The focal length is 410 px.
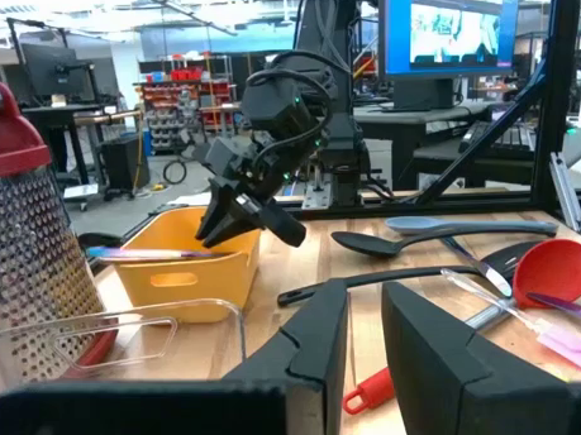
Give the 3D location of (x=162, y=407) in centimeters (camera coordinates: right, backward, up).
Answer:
(-1.1, -3.6, -1.7)

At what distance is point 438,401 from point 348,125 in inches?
25.85

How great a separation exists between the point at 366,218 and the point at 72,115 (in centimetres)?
338.7

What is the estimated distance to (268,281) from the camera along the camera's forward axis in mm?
490

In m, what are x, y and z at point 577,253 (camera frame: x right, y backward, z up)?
(0.288, -0.383, -0.036)

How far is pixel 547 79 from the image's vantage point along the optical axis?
2.018ft

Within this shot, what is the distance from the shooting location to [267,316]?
42.1 centimetres

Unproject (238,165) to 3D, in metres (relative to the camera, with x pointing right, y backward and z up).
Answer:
(-0.055, -0.455, 0.057)

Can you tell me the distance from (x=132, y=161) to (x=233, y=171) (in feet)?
11.064

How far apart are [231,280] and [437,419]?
1.209 ft

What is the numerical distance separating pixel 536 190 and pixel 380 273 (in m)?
0.409

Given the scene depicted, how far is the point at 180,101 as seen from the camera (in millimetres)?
4239

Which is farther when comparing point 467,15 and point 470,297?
point 467,15

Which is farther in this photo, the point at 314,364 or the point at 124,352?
the point at 124,352

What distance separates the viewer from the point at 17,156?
31.1cm

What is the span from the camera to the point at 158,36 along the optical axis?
4291 mm

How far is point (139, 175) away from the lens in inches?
143.32

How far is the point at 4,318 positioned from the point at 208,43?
451.2 cm

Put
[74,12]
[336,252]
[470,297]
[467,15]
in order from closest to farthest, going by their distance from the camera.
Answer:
[470,297] → [336,252] → [467,15] → [74,12]

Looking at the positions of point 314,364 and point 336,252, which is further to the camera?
point 336,252

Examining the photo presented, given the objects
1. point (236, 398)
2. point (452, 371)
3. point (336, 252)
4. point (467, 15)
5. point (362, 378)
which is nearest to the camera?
point (236, 398)

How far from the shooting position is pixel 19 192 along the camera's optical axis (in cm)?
32.2

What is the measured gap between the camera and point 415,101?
3.631ft
